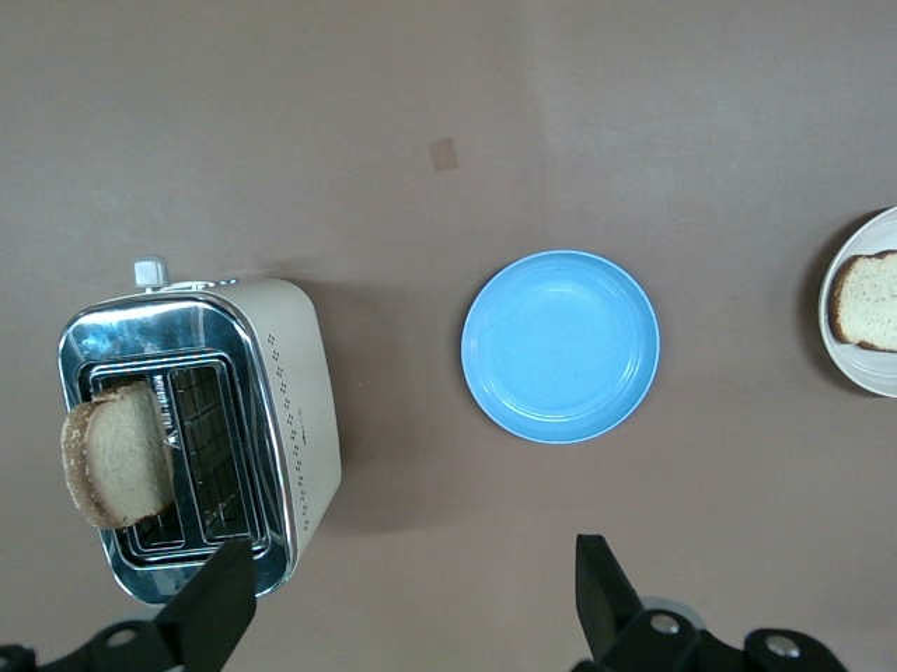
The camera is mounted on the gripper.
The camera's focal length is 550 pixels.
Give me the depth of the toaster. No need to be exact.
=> 0.45 m.
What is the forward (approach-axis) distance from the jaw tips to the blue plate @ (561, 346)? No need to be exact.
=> 0.40 m.
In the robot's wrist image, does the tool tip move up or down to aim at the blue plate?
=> Up.
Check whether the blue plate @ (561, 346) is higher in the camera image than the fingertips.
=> Yes.
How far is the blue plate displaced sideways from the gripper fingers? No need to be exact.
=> Right: 0.12 m.
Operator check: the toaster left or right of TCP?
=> Left.
